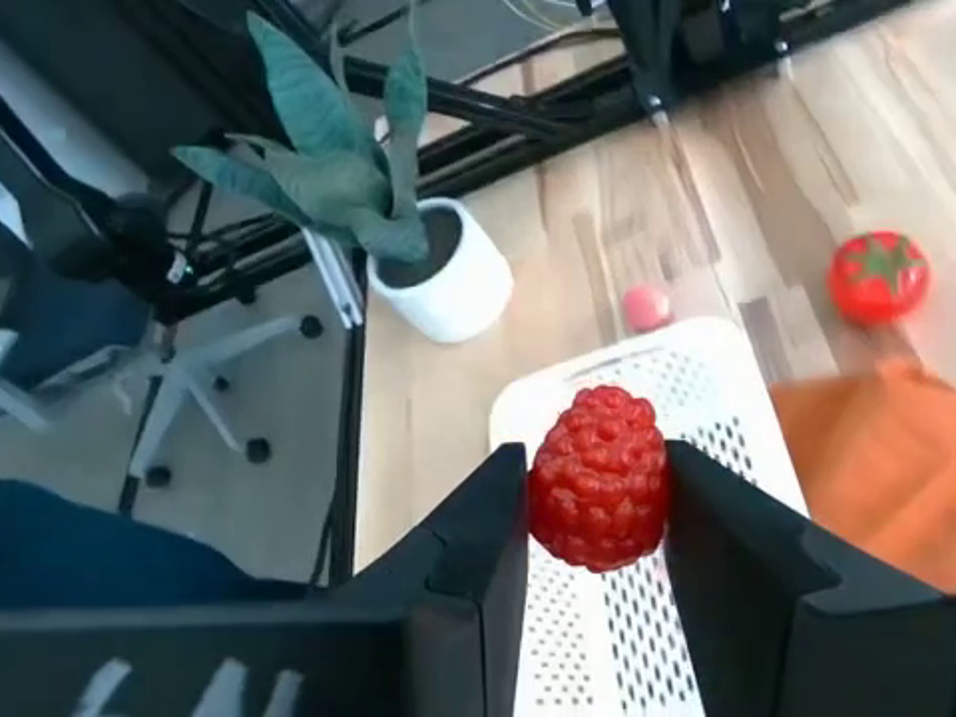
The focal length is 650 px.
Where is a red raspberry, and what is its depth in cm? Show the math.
Pixel: (600, 478)
Edge pixels: (598, 387), (598, 572)
Size in pixels = 572 - 387 = 185 px
Actual size ≈ 2.8 cm
Distance from the camera = focal length · actual size / size in pixels = 650 · 2.8 / 185 = 9.8 cm
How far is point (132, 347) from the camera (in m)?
1.494
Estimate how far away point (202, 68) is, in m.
0.487
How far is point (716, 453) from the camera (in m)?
0.386
